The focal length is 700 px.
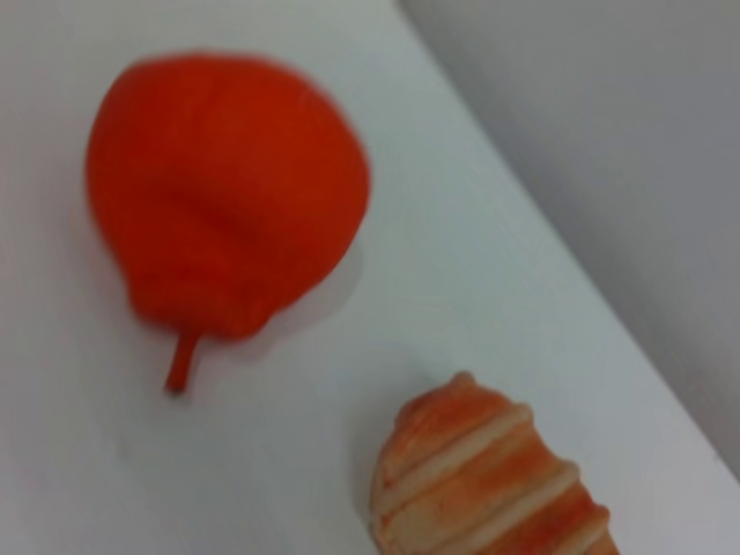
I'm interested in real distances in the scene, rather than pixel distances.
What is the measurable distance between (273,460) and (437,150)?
171mm

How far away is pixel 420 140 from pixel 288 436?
16.1 cm

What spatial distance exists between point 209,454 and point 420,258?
0.119m

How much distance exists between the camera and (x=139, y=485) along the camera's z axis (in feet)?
0.608

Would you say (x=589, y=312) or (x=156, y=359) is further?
(x=589, y=312)

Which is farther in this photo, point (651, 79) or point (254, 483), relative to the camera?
point (651, 79)

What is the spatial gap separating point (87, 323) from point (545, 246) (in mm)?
202

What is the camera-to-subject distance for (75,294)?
20.4cm

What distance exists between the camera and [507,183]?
0.334 m

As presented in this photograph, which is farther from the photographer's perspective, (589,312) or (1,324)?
(589,312)

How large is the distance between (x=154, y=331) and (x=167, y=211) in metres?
0.037

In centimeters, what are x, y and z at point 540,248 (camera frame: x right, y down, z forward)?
(7.4, -1.4, 32.0)

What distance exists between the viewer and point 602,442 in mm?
273

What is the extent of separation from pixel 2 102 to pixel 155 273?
8.2cm

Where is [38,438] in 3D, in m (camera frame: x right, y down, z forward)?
(-0.086, 0.041, 0.180)

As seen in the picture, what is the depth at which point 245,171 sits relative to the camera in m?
0.195

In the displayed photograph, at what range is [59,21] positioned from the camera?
253 mm

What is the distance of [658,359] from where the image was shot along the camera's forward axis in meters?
0.347

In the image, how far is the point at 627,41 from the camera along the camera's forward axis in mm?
315

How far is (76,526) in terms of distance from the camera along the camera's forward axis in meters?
0.174

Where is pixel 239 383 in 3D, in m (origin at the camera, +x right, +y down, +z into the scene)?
(-0.042, 0.032, 0.214)
